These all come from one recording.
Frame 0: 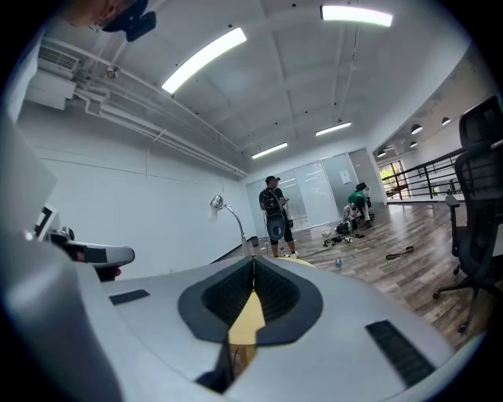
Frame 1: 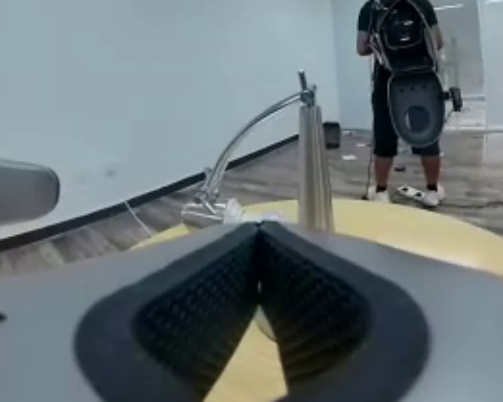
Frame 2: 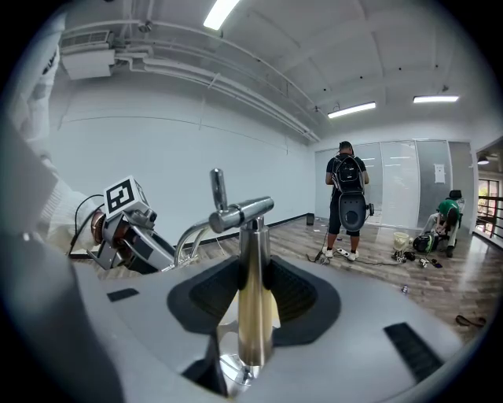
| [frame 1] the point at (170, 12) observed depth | 2.1 m |
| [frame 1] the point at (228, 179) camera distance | 2.8 m |
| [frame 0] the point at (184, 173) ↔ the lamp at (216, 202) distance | 2.8 m |
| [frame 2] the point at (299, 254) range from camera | 1.6 m |
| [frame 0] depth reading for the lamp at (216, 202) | 0.5 m |
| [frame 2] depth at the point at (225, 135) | 2.2 m |
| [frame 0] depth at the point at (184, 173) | 2.7 m |
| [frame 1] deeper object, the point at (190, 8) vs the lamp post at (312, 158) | the point at (190, 8) |
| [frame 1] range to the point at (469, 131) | 3.3 m |
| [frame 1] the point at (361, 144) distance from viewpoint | 3.5 m |
